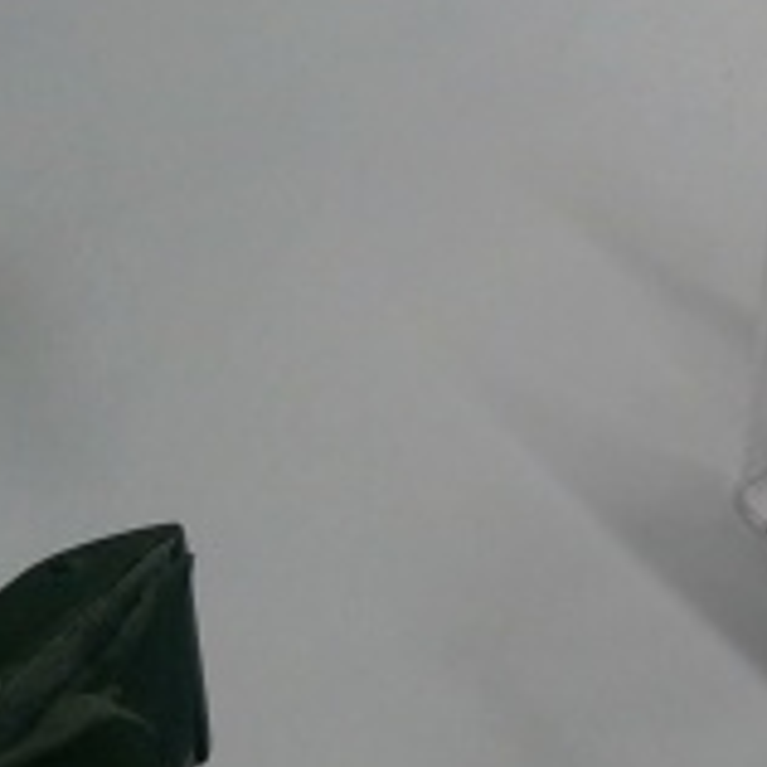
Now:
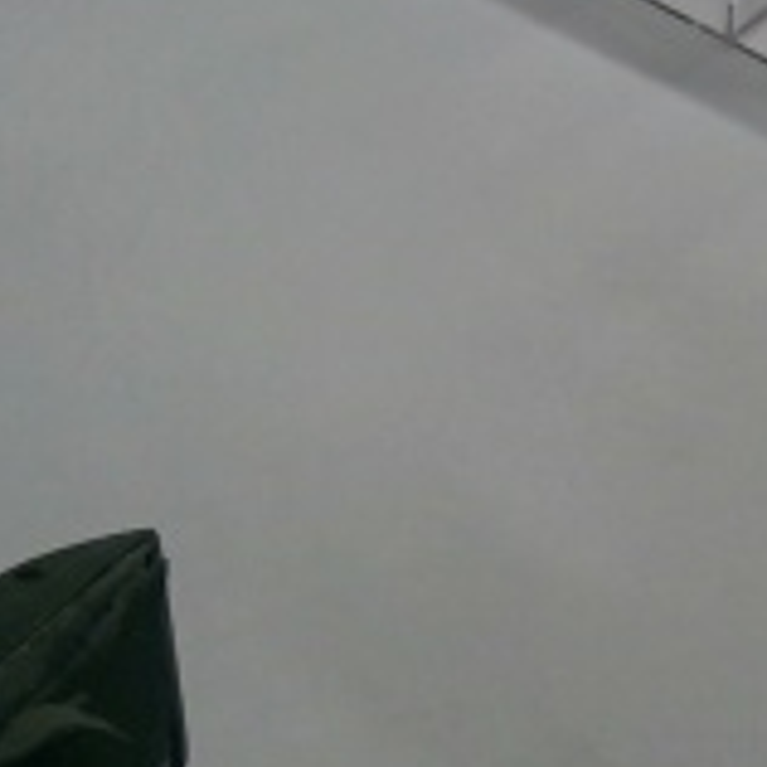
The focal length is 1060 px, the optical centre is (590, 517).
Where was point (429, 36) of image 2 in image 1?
[624, 683]
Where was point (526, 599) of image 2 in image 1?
out of view
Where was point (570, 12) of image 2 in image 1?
out of view
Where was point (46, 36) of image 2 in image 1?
hidden
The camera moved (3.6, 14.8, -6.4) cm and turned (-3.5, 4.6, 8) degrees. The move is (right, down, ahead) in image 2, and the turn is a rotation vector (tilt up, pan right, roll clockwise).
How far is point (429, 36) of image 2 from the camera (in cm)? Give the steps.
Match in image 1: (624, 683)
Lens distortion: small
Without the rotation = (624, 683) rotated by (3.5, -4.6, -8) degrees = (557, 617)
Parallax in y = 617 − 36 = 581 px
Pixels from centre = 617 − 517 = 100 px
Depth = (focal length × move down − pixels from centre × move ahead) ÷ parallax = (1060 × 14.8 − 100 × (-6.4)) ÷ 581 = (15688 − (-640)) ÷ 581 = 16328 ÷ 581 = 28.1 cm
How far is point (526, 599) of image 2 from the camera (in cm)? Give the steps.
Match in image 1: out of view, so can't triangulate
Depth by eye ≈ 19.5 cm
